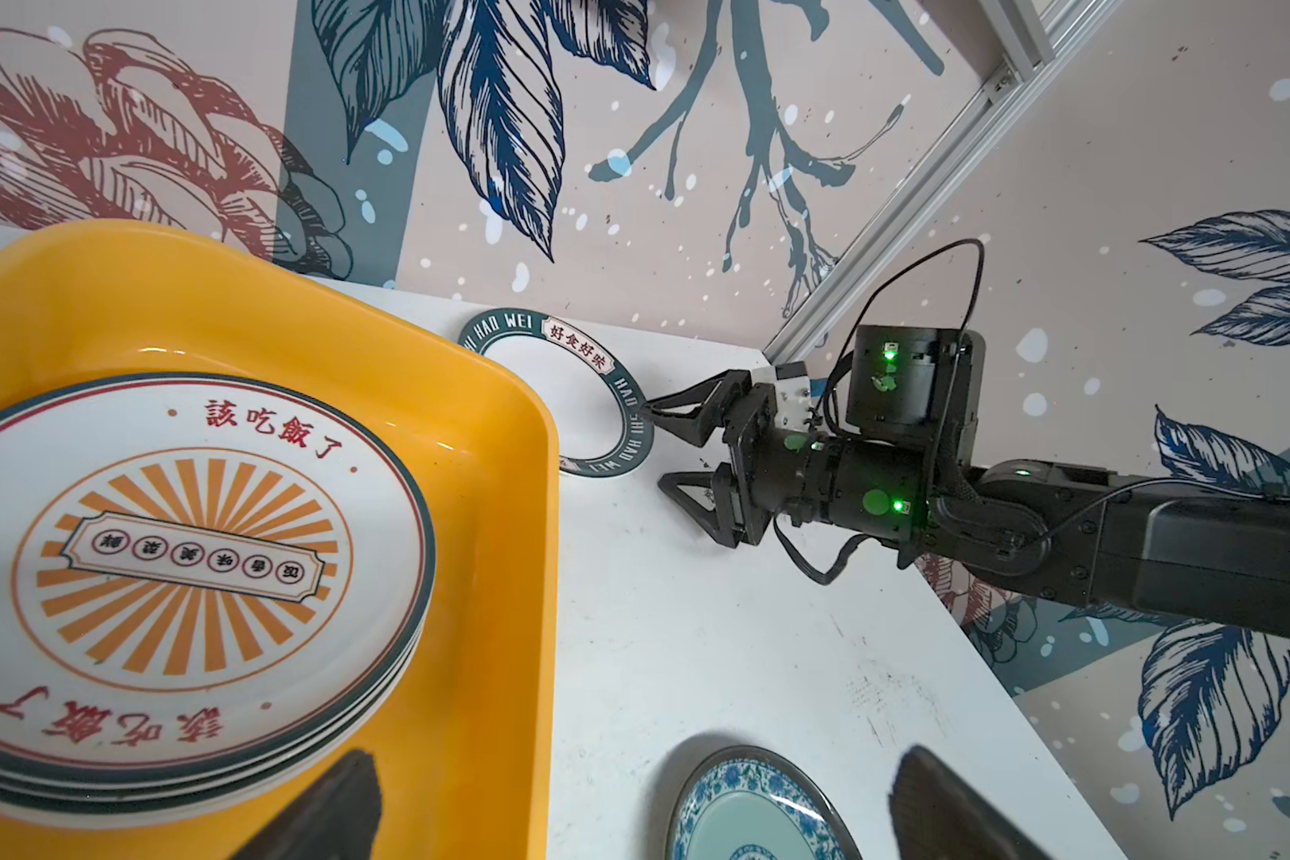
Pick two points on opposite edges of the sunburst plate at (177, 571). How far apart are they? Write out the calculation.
Actual size ≈ 17.1 cm
Opposite edges: (152, 375), (152, 782)
Size in the image = 782 - 375 = 407 px
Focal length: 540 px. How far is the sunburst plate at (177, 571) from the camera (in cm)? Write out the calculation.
Distance from the camera = focal length · actual size / size in the image = 540 · 17.1 / 407 = 22.7 cm
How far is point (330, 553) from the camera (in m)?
0.26
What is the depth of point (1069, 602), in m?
0.27
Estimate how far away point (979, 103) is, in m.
0.61
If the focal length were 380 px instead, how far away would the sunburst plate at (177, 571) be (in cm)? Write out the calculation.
Distance from the camera = focal length · actual size / size in the image = 380 · 17.1 / 407 = 16.0 cm
